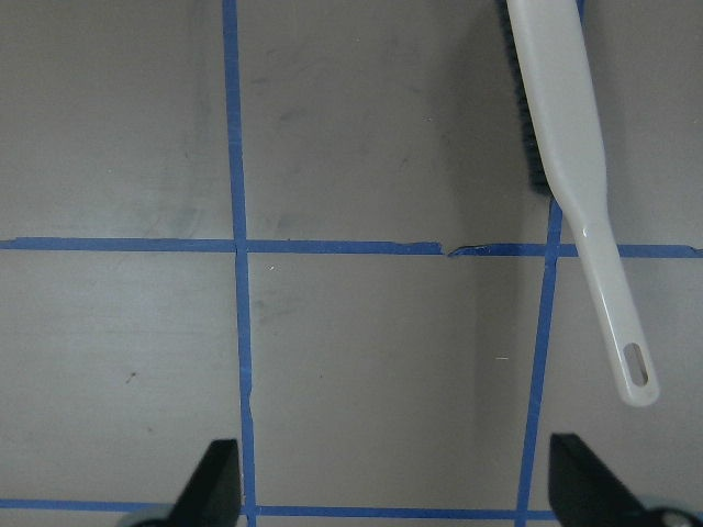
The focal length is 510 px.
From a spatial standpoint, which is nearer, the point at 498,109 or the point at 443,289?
the point at 498,109

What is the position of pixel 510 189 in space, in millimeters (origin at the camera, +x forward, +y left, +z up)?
(380, -114, 53)

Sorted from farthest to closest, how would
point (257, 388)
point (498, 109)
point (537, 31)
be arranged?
point (257, 388) → point (498, 109) → point (537, 31)

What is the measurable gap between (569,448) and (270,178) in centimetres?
29.5

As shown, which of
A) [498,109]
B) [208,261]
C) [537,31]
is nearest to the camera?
[537,31]

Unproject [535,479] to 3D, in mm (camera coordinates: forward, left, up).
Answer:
(440, -154, -190)

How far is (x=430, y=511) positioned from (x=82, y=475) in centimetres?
30.7

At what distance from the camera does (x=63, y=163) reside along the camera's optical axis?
378mm

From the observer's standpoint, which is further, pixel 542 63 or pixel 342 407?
pixel 342 407

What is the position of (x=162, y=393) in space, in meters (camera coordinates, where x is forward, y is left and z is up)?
(0.423, 0.164, -0.111)

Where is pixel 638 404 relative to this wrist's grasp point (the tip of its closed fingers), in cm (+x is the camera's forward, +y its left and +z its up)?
(15.8, -16.5, -3.1)

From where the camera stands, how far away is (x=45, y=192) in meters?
0.383

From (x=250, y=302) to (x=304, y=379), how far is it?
78 mm

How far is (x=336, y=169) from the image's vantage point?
14.86 inches

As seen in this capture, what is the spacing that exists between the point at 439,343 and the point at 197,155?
0.237 m

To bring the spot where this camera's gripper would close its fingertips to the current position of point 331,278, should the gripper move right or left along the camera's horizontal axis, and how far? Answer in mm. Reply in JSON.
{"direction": "left", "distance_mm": 32}

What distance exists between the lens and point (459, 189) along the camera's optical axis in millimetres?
380

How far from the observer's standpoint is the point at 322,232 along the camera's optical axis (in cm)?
38.9

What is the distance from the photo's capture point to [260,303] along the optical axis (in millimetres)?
403

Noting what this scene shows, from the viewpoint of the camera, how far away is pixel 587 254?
1.079 ft

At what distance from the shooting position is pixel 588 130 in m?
0.321

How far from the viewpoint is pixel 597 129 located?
321 mm

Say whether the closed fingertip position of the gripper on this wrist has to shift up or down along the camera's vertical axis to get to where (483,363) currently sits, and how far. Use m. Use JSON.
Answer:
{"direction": "down", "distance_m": 0.025}

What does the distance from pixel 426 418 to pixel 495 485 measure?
3.55 inches

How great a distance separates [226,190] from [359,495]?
0.285m

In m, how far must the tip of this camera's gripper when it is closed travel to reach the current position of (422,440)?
0.291
